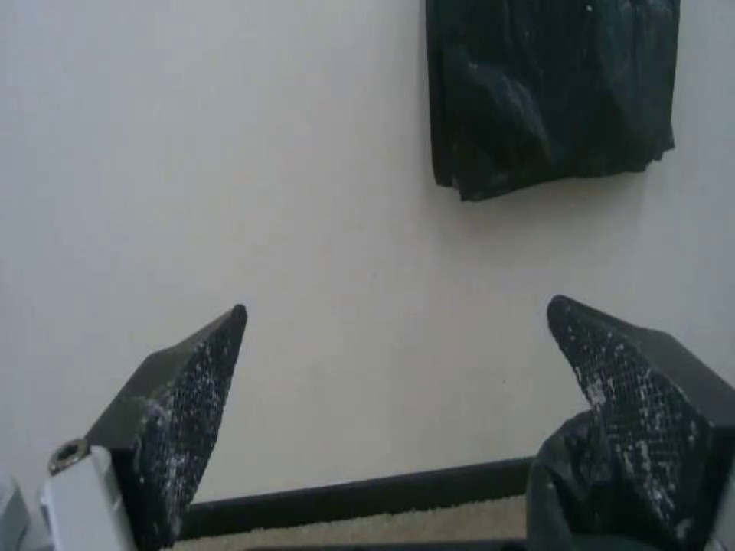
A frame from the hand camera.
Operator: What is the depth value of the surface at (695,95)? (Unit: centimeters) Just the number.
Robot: 49.8
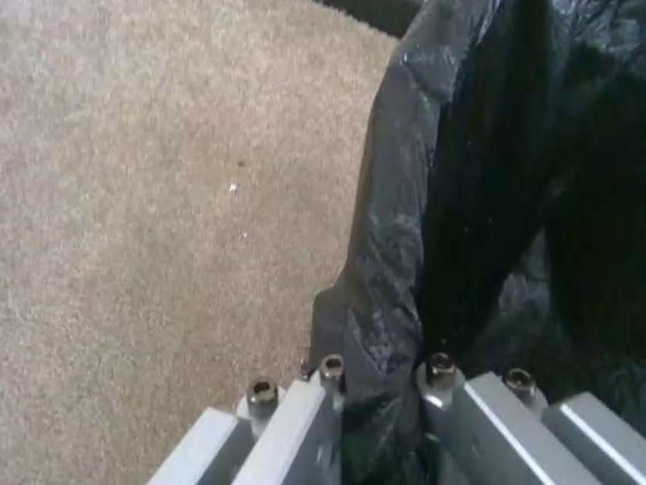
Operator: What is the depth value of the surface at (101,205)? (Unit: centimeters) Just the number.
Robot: 34.8
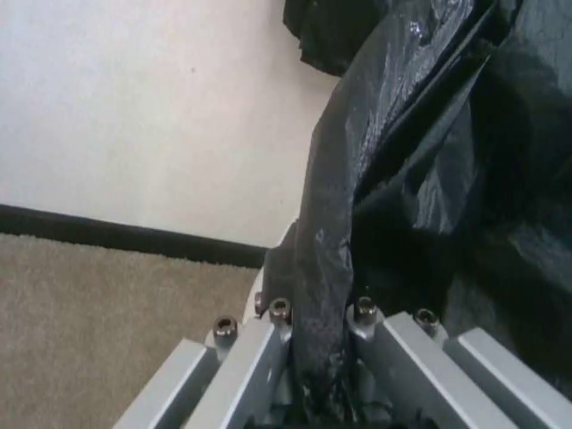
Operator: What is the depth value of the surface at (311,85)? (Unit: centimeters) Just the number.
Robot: 44.0
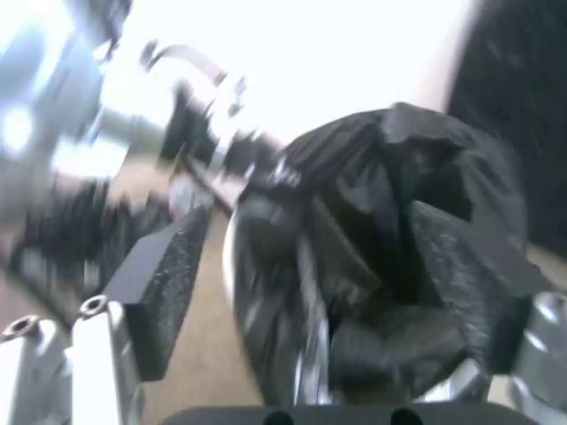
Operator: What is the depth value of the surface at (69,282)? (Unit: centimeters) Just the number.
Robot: 85.3
